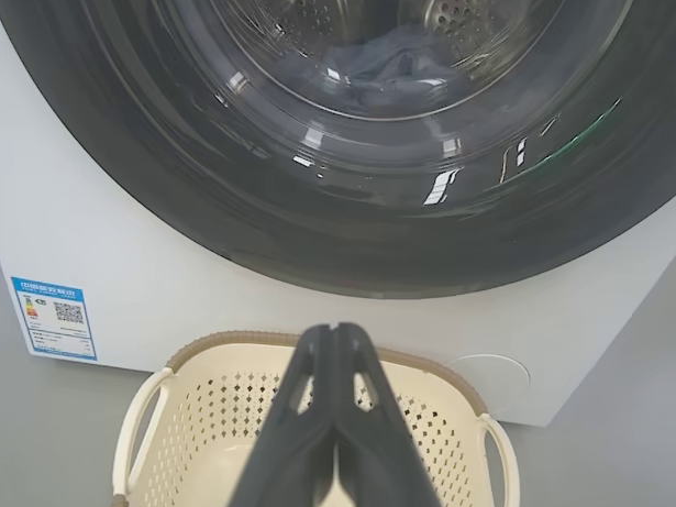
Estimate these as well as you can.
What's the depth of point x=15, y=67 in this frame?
Roughly 35.6 cm from the viewpoint.
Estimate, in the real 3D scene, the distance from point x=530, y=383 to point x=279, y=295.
I get 26.9 cm.
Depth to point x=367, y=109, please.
Maybe 38.2 cm.
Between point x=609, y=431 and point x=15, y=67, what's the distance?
About 66.6 cm.
